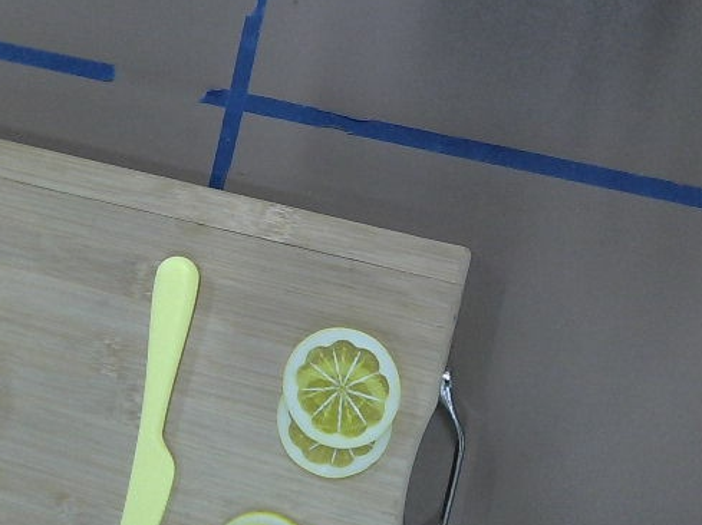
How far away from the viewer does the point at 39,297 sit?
371 millimetres

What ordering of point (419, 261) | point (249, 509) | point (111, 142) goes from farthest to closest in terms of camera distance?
point (111, 142), point (249, 509), point (419, 261)

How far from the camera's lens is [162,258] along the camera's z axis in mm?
355

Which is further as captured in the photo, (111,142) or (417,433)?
(111,142)

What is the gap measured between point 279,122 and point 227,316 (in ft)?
0.349

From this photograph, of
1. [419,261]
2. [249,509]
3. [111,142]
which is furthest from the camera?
[111,142]

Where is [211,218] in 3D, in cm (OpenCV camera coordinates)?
(-7.2, -2.3, 35.0)

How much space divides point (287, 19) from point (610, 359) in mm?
244

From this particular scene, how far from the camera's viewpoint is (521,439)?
0.338 meters

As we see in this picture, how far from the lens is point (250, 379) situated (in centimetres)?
34.7

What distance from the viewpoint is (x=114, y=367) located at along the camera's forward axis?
363mm

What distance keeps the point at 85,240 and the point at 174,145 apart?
0.227 ft

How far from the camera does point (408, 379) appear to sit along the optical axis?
330 mm

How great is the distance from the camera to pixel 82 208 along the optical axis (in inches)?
14.33

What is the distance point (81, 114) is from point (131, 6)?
2.59 inches

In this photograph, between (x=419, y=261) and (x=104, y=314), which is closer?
(x=419, y=261)

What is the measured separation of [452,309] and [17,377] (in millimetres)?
240

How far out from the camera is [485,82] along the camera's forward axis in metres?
0.335

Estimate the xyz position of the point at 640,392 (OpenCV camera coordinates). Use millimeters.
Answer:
(145, 65, 326)

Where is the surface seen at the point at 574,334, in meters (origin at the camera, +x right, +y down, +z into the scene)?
(0.114, 0.037, 0.331)

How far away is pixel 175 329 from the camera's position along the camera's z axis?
352 millimetres

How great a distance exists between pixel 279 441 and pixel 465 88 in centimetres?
20.5
